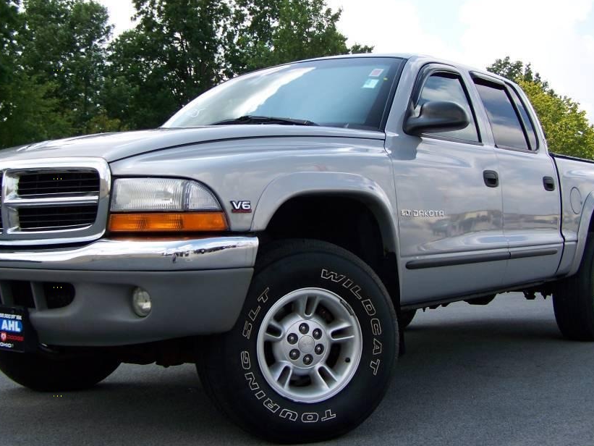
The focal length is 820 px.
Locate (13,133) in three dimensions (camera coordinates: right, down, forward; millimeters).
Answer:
(-10769, -3391, 30745)

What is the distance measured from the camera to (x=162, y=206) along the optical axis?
3147 millimetres

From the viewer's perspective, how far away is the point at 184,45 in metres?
49.0

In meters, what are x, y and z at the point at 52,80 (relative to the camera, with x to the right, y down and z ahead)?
(-14.52, -8.48, 48.06)

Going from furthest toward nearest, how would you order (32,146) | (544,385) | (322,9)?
1. (322,9)
2. (544,385)
3. (32,146)

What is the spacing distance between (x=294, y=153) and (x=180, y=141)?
20.3 inches

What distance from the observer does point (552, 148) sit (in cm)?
5672

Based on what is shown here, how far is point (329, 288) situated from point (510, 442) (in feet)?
3.32

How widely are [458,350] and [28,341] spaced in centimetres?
377

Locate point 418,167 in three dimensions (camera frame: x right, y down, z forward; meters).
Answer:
(0.63, -0.29, 4.25)

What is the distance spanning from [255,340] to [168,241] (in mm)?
561

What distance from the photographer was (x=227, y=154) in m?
3.36

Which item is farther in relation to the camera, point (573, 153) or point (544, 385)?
point (573, 153)

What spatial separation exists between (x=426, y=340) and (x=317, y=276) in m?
3.52

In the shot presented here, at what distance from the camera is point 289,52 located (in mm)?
34706

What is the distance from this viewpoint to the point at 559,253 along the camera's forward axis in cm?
577

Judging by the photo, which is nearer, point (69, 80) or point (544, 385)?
point (544, 385)

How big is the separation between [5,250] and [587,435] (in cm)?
264

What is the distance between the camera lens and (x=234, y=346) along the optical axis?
10.8 feet

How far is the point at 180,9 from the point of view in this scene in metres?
48.6

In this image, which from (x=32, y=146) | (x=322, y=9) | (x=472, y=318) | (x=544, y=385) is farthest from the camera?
(x=322, y=9)

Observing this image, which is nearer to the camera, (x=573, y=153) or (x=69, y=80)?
(x=69, y=80)

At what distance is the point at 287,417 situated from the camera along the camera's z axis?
11.1 ft
